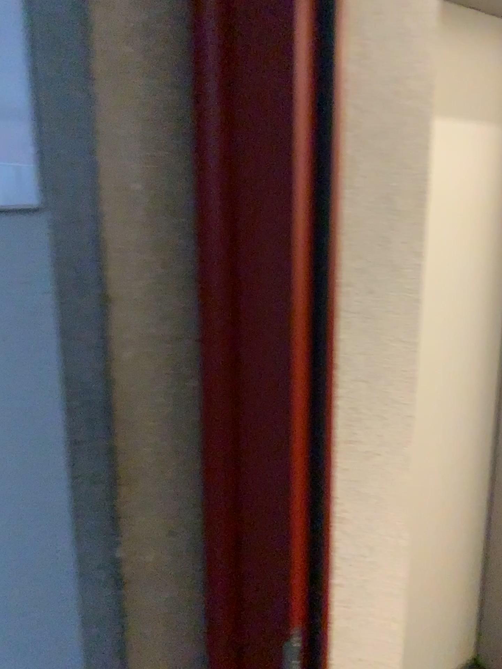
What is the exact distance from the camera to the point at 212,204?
1.58 ft

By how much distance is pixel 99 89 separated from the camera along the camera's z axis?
17.0 inches

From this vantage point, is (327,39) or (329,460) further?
(329,460)

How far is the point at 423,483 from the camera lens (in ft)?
5.11

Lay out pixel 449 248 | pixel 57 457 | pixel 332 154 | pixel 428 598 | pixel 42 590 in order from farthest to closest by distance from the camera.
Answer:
1. pixel 428 598
2. pixel 449 248
3. pixel 42 590
4. pixel 57 457
5. pixel 332 154

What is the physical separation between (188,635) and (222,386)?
0.79 ft

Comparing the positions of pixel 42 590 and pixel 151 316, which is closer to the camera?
pixel 151 316

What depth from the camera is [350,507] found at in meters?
0.71

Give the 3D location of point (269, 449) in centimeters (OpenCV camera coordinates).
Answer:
(2, 12, 53)

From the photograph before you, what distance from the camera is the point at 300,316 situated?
1.65 ft

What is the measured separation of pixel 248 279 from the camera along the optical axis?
49 cm

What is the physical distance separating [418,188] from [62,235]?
47cm

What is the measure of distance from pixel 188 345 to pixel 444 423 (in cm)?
133

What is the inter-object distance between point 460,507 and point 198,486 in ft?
4.79

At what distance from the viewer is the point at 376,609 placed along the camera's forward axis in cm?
78

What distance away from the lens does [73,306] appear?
0.48m

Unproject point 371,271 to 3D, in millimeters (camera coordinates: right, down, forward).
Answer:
(144, -66, 659)

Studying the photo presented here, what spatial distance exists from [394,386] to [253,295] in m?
0.33

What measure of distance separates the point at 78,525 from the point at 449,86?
4.48 ft

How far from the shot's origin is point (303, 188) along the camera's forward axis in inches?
19.0

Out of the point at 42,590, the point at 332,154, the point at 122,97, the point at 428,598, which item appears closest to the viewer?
the point at 122,97

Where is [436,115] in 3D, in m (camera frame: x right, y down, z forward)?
(0.46, -0.53, 1.37)

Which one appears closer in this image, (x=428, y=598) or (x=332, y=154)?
(x=332, y=154)
